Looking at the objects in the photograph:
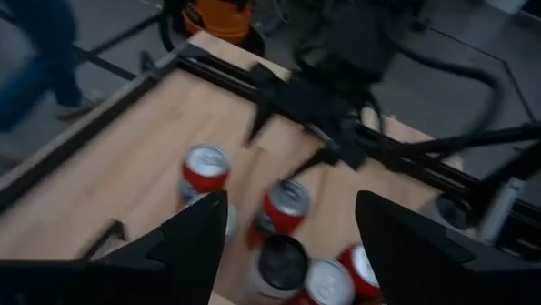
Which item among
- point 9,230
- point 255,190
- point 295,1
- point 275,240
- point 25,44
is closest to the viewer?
point 275,240

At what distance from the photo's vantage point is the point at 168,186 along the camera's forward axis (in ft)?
1.52

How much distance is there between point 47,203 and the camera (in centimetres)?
39.2

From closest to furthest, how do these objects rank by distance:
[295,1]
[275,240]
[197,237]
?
[197,237] < [275,240] < [295,1]

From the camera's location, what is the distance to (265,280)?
0.26 m

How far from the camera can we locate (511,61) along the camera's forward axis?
12.715ft

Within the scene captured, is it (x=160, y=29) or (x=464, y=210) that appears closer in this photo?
(x=464, y=210)

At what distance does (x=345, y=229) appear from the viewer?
20.05 inches

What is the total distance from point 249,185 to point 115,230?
0.29 metres

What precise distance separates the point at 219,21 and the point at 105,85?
0.87 metres

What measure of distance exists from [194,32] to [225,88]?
1.67 m

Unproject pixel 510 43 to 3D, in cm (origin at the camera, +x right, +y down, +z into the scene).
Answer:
(356.6, -162.2, 437.7)

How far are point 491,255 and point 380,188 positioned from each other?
1.873 ft

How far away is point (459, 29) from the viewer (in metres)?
4.13

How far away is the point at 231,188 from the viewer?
0.50 meters

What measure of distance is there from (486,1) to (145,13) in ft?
18.19

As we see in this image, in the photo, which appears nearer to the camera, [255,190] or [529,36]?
[255,190]

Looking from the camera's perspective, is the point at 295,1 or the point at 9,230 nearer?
the point at 9,230

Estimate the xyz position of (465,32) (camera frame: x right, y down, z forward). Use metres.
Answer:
(2.742, -1.692, 4.145)

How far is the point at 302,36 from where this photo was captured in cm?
276.8

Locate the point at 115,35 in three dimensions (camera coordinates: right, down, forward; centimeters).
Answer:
(-107.9, -81.8, 202.9)

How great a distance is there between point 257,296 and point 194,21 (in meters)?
2.16

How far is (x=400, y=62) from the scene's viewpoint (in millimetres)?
3033
